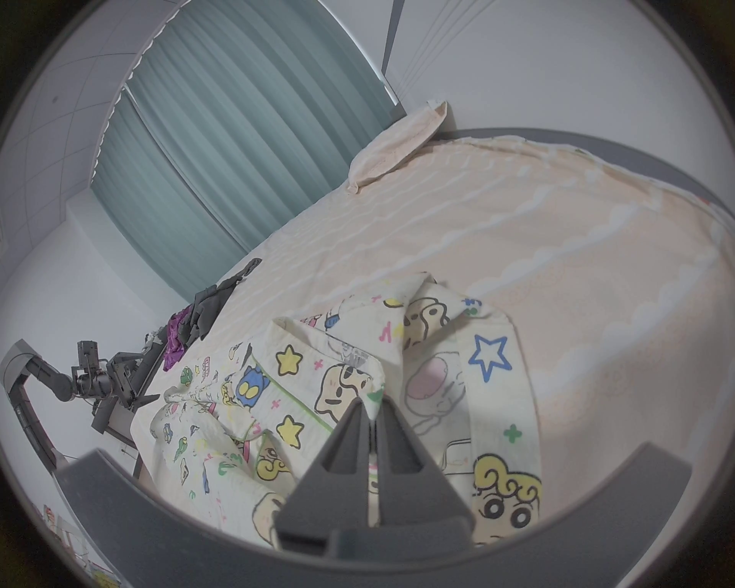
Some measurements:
The depth gap between the point at (x=438, y=424) and the farther point at (x=263, y=364) is 4.6 cm.
Between the point at (x=398, y=219) and the point at (x=236, y=390), the one lying at greater depth is the point at (x=398, y=219).
As the crow flies, the point at (x=196, y=266) to the point at (x=319, y=273) is 248.1 cm.
Measured from the camera, the point at (x=498, y=409) is 7.8 cm away.
In camera coordinates, the point at (x=196, y=266) has a depth of 185.8 cm.
In camera coordinates, the point at (x=319, y=273) has a depth of 30.3 cm.
